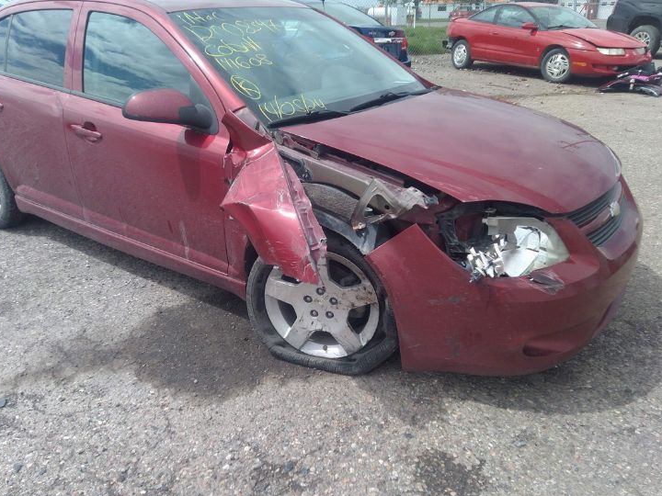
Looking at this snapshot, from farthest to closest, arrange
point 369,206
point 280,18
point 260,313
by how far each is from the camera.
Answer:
point 280,18 → point 260,313 → point 369,206

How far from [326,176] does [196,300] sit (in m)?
1.46

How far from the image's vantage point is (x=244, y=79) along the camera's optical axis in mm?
2982

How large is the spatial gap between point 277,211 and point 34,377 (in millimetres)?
1574

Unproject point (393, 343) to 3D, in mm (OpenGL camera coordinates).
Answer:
(278, -426, -2699)

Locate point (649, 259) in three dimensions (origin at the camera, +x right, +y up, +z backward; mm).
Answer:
(2098, -76, -4002)

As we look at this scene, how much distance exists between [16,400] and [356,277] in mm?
1693

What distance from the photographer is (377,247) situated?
8.16 ft

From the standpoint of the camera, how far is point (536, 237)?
7.98 ft

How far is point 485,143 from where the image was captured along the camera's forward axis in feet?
9.06

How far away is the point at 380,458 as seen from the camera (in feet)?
7.88

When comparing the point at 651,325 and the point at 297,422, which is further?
the point at 651,325

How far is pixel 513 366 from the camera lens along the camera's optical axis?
99.7 inches

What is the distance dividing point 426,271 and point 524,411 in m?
0.81

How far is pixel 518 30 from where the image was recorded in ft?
39.9

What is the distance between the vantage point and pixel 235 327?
131 inches

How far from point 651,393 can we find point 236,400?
187 cm

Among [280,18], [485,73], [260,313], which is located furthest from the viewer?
[485,73]

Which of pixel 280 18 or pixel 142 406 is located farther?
pixel 280 18

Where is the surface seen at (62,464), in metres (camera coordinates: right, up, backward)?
(-1.08, -0.87, -2.41)

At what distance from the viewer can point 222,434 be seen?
2547 mm

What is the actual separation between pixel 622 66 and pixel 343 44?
8.94 meters
